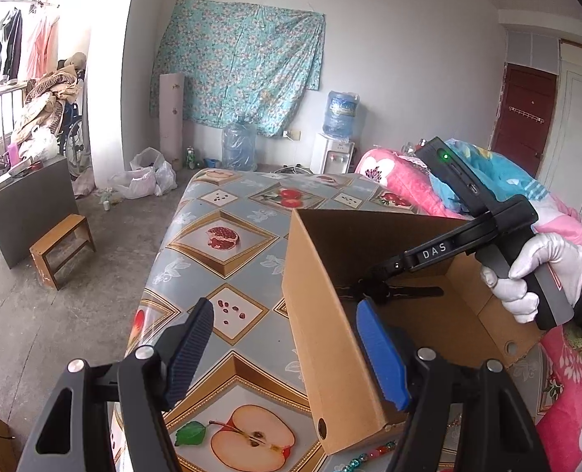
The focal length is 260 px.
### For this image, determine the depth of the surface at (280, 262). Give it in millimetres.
361 millimetres

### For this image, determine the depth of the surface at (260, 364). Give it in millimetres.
223 millimetres

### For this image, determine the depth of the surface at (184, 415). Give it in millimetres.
160 millimetres

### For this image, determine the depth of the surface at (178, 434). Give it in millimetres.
144 millimetres

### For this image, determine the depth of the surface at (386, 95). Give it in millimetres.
1905 millimetres

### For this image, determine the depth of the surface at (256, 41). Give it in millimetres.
1539 millimetres

